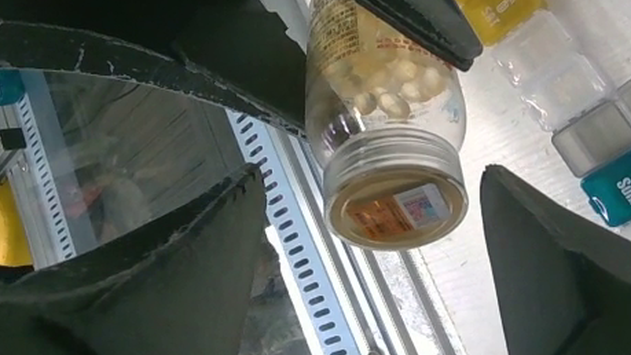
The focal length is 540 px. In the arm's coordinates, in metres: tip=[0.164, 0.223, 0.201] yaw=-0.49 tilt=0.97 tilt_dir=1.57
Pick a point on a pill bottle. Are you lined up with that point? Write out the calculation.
Pill bottle: pixel (384, 102)
Spot straight below the gripper: (373, 173)
Offset right in the image ≈ 0.003 m
Offset up in the image ≈ 0.020 m
Image right, in the arm's axes = (cos(yaw), sin(yaw)) = (cos(-0.49), sin(-0.49)) = (0.882, -0.471)
Image up, in the arm's axes = (-sin(yaw), cos(yaw)) = (0.471, 0.882)
Move = offset right · image right + offset up · image up = 0.003 · (0.882, -0.471) + 0.020 · (0.471, 0.882) = (0.012, 0.016) m
Goal = tip + move = (0.164, 0.223) + (0.012, 0.016) = (0.176, 0.239) m
Length of the move = √(0.012² + 0.016²) = 0.02000 m
Lined up (within 0.02 m)? 0.02000 ≥ 0.02, so no
